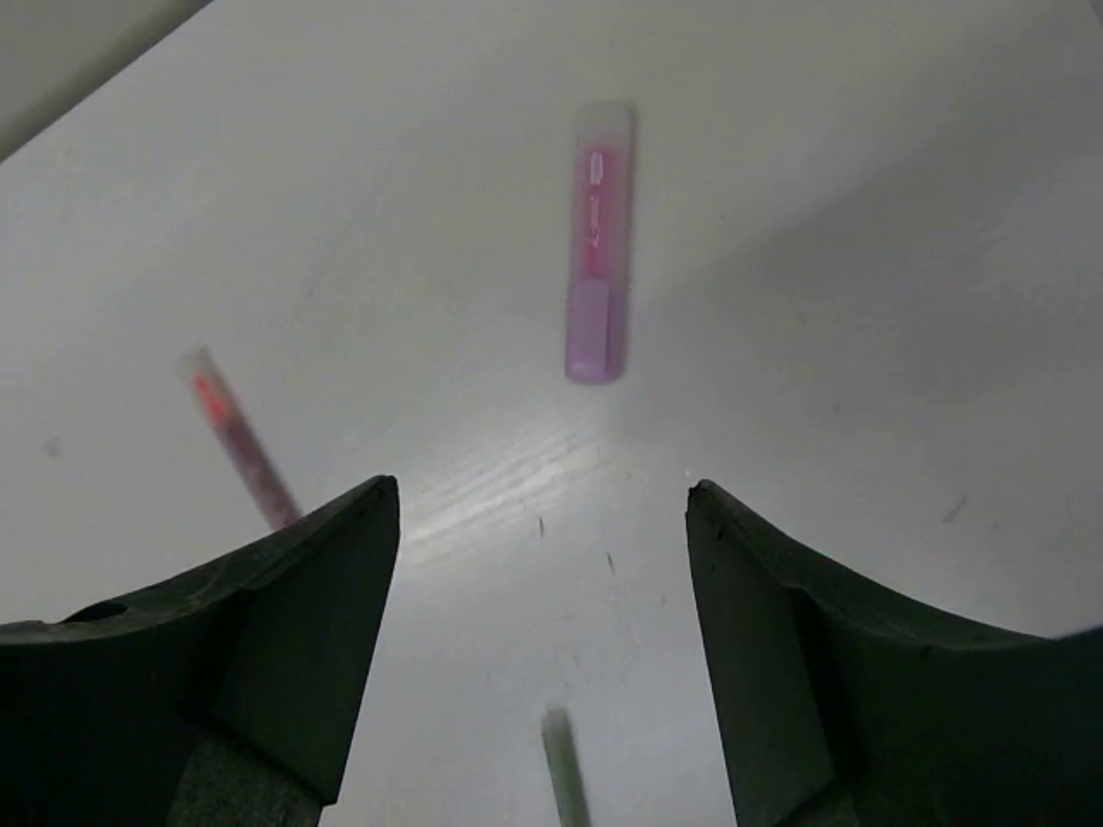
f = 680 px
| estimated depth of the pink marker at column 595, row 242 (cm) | 29.9 |
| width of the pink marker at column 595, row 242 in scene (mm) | 25 |
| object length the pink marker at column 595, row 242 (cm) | 12.2 |
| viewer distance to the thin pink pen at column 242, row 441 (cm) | 34.5 |
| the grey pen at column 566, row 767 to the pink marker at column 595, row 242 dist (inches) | 9.8 |
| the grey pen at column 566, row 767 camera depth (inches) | 12.8 |
